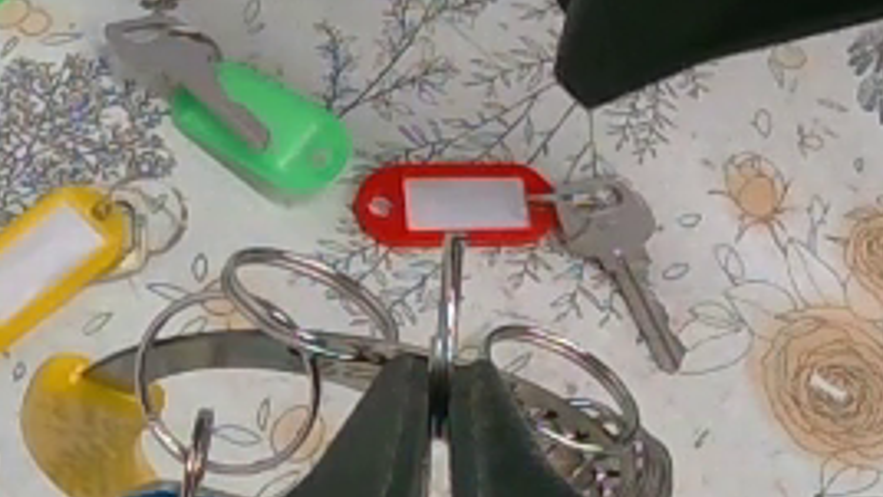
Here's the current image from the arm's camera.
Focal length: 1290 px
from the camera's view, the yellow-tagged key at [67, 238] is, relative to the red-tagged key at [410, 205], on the left.
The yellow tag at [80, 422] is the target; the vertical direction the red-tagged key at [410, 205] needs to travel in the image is down.
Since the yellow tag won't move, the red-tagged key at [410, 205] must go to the left in the image to meet it.
